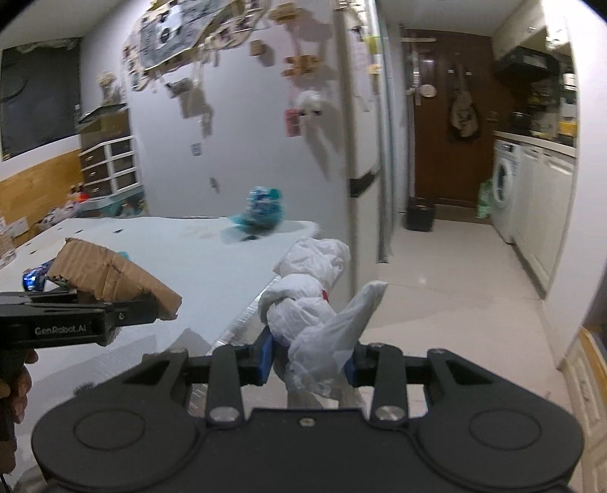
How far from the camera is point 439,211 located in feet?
8.757

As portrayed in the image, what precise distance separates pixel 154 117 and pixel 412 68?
7.578ft

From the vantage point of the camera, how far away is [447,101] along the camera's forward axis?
2.279m

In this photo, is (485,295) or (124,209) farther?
(485,295)

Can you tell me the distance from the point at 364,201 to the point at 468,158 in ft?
6.923

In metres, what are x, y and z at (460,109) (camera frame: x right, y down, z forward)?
(1.520, -1.559, 2.258)

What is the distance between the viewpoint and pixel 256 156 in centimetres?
105.6

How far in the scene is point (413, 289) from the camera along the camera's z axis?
62.88 inches

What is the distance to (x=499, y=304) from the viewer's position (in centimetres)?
135.5

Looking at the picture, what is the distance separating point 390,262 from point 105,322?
6.173ft

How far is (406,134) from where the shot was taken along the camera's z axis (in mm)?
2445

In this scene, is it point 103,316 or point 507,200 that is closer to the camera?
point 103,316

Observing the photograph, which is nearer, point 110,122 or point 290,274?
point 290,274

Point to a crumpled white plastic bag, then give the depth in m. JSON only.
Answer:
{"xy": [311, 300], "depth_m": 0.136}

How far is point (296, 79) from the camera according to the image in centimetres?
85.3

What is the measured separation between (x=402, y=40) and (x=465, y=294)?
2355 millimetres

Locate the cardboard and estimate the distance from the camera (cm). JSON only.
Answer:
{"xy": [114, 273], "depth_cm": 18.0}

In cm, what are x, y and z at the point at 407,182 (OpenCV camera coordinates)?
(97.8, -81.4, 265.9)

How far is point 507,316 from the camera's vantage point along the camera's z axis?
125.8 cm

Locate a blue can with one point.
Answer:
(36, 277)
